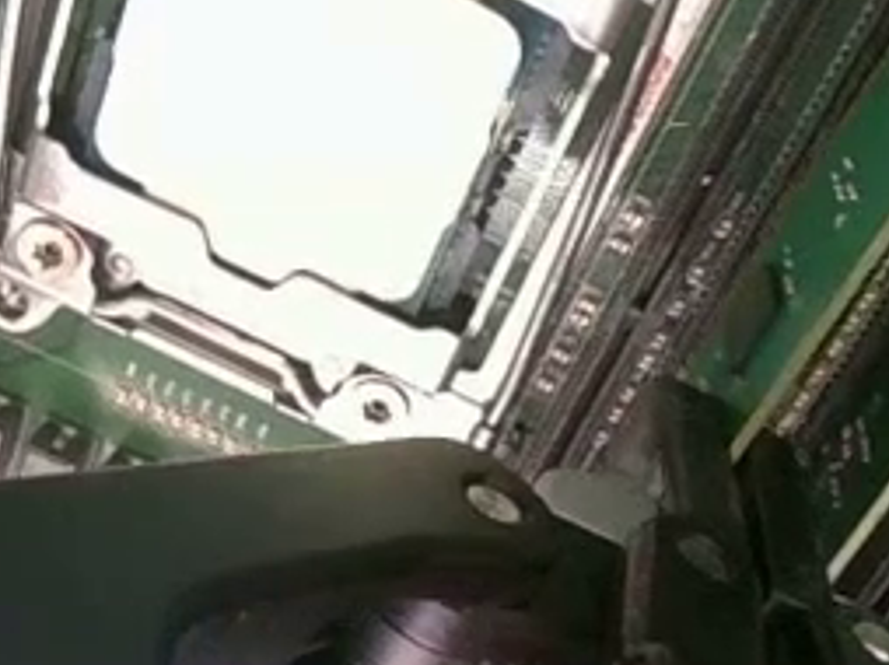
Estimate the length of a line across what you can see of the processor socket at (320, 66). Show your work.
Physical span ≈ 7.8 cm
Edges: (2, 16), (652, 119)
Span in the image = √((652 − 2)² + (119 − 16)²) = 658 px
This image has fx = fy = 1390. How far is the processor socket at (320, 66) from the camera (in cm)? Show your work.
Depth = focal length × physical span / span in the image = 1390 × 7.8 / 658 = 16.5 cm
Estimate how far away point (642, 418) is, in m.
0.177
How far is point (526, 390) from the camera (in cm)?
18.5
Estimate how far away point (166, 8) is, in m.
0.158
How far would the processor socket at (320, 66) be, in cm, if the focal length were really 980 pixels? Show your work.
Depth = focal length × physical span / span in the image = 980 × 7.8 / 658 = 11.6 cm
